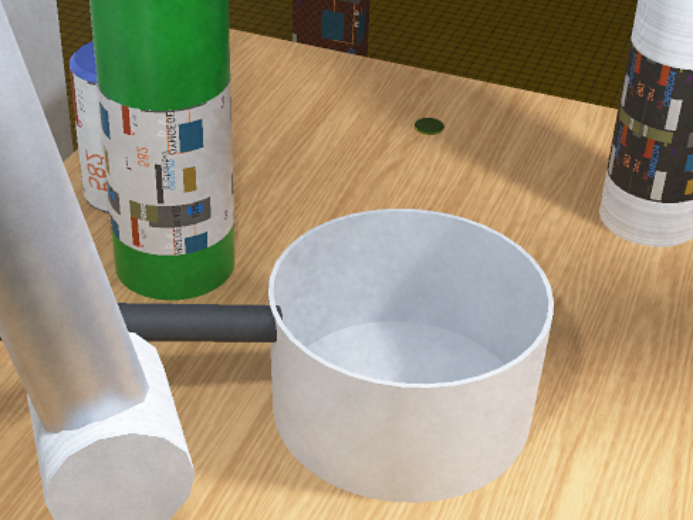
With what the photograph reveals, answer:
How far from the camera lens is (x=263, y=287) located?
92.2 cm

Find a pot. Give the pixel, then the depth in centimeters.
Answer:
(394, 328), 88.5 centimeters

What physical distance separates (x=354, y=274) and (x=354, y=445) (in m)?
0.151

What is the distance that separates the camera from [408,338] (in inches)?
34.52

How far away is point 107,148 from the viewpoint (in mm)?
856

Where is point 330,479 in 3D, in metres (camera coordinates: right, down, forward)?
(-0.010, 0.131, 0.773)

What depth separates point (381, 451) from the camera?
740 millimetres

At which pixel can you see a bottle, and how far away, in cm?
(683, 61), 88.3 cm

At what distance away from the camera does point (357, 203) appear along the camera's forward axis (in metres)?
1.009

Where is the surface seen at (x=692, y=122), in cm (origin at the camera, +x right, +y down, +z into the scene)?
(24.2, -9.6, 91.1)

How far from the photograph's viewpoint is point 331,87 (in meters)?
1.153

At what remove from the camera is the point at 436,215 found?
32.94 inches

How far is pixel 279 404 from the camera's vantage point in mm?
789

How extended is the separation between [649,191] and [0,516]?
1.675 feet

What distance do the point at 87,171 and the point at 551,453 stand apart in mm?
410

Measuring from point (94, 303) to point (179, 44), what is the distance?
1.108ft
